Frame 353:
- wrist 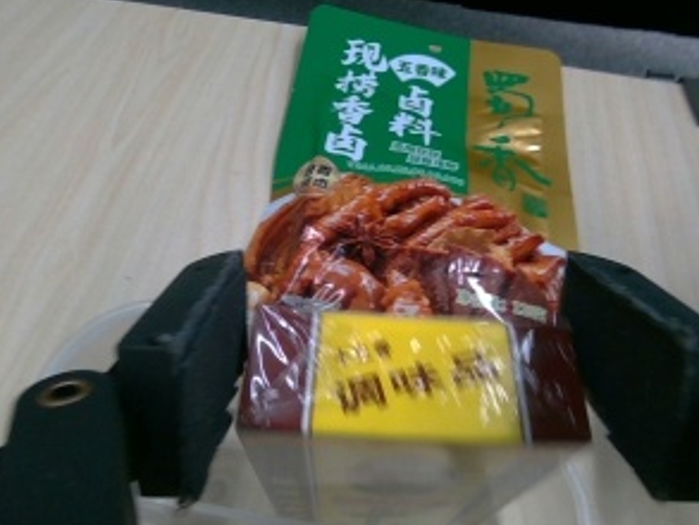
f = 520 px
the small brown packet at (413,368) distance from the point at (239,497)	5.5 inches
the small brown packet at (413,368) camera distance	3.3 inches
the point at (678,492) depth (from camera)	2.8 inches
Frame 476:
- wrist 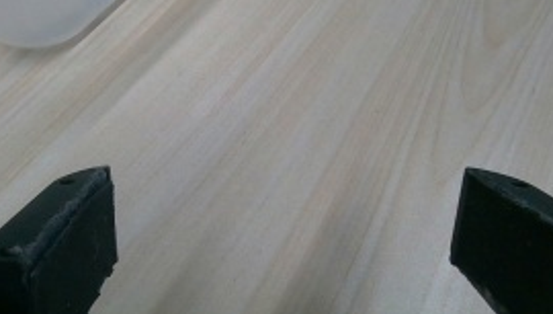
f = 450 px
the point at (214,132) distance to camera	6.2 inches
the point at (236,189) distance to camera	5.8 inches
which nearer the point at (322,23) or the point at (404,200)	The point at (404,200)
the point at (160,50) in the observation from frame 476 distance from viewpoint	6.8 inches
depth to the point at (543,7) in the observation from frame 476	8.8 inches
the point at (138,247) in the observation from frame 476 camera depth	5.2 inches
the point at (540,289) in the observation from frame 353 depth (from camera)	9.5 inches
